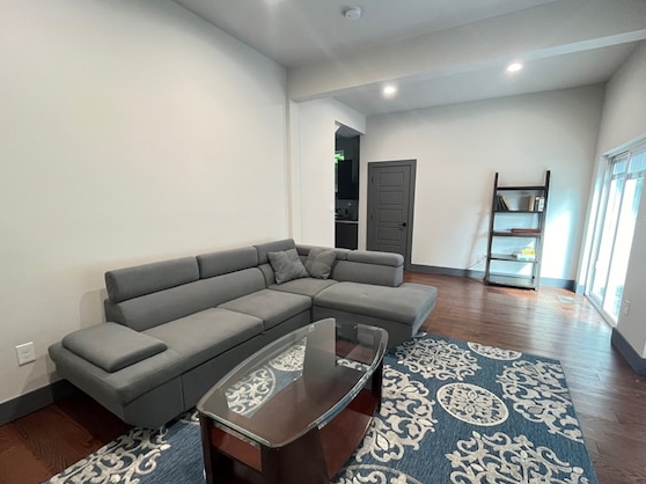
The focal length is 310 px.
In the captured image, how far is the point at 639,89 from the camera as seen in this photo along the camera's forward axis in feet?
9.78

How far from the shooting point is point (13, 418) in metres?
1.92

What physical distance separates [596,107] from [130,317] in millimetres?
6109

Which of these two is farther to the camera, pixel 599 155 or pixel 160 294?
pixel 599 155

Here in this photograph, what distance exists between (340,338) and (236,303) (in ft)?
3.39

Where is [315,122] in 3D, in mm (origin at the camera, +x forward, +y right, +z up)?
(4555, -100, 1735)

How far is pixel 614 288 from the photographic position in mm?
3350

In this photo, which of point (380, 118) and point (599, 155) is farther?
point (380, 118)

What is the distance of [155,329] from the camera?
2.17 m

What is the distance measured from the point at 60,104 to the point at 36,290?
120cm

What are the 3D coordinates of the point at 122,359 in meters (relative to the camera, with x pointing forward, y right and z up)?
(1.67, -1.09, -0.64)

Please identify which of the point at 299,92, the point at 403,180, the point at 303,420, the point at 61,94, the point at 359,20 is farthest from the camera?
the point at 403,180

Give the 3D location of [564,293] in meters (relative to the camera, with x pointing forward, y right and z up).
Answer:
(4.39, 3.58, -0.77)

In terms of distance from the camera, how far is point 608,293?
3.47m

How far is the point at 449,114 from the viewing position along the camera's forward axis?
521 cm

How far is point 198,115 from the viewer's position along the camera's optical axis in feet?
9.68

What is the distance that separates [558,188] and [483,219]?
1.10 m

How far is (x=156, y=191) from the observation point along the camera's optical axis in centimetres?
265

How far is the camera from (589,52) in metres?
3.24

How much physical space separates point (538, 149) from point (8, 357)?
20.7ft

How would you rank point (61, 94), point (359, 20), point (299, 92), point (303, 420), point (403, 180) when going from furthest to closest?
point (403, 180), point (299, 92), point (359, 20), point (61, 94), point (303, 420)

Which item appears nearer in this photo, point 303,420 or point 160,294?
point 303,420

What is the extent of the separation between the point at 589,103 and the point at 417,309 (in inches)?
168
